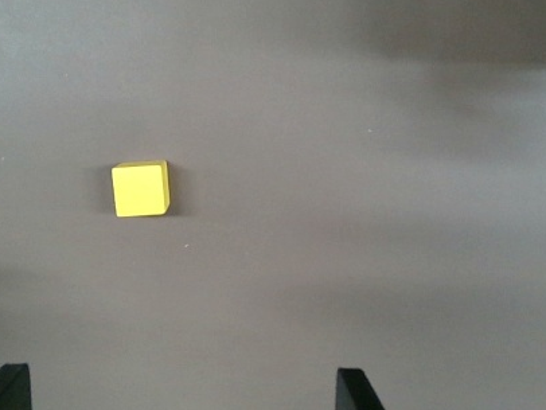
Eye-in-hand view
the yellow block grasp width = 5.3 centimeters
measured depth of the yellow block = 51.3 centimeters
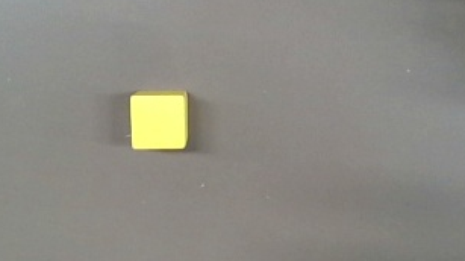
measured depth of the yellow block = 53.3 centimeters
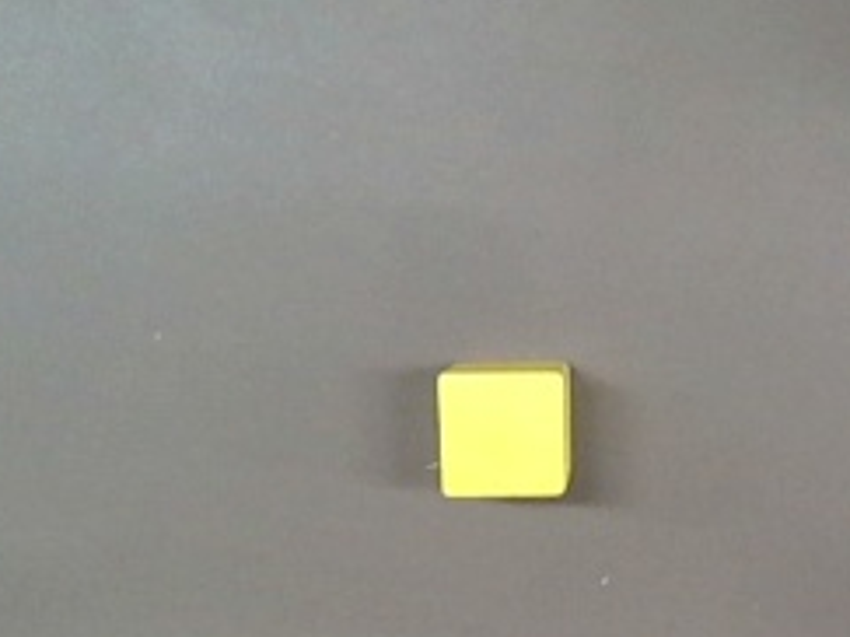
measured depth of the yellow block = 53.3 centimeters
